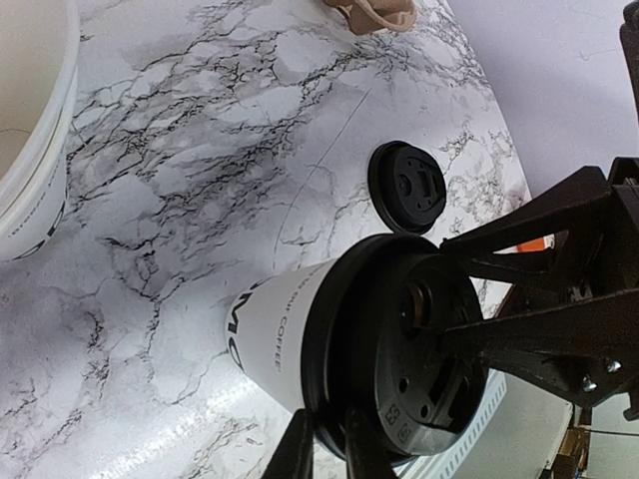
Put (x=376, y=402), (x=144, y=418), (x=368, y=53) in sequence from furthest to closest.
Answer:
(x=368, y=53) > (x=144, y=418) > (x=376, y=402)

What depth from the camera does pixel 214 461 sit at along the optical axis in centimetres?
17.2

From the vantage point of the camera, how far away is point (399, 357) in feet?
0.311

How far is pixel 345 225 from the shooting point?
0.255 meters

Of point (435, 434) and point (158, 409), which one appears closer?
point (435, 434)

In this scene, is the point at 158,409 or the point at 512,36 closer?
the point at 158,409

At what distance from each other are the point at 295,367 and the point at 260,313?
0.141 ft

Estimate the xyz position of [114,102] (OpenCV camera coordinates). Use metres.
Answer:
(-0.126, -0.086, 0.162)

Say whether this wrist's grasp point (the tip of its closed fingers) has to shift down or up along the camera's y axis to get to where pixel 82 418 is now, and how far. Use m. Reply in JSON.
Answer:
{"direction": "down", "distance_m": 0.040}

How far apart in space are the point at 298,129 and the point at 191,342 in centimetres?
16.5

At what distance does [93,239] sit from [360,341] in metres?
0.150

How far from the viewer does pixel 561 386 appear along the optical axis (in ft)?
0.344

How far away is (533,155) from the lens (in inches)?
20.19

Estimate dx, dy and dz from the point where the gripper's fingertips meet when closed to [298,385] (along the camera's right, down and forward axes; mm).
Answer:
(-9, -10, 5)

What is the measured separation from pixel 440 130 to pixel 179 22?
0.292 metres

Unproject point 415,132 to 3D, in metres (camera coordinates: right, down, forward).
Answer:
(0.093, -0.117, 0.326)

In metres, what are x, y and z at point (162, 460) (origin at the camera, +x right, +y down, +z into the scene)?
(-0.096, 0.125, 0.154)

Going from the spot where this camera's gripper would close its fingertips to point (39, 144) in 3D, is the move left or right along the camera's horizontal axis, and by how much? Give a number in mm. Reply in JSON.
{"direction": "left", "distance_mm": 58}

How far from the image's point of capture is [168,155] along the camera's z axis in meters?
0.181

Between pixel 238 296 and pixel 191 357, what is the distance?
4.6 cm

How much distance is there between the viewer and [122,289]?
0.520 feet

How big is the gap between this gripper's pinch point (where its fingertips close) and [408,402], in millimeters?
25

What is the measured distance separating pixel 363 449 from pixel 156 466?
0.158 meters

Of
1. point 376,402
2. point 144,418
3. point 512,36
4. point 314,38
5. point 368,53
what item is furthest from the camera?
point 512,36

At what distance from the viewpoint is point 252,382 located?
7.70 inches

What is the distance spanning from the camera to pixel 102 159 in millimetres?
157

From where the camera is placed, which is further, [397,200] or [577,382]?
[397,200]
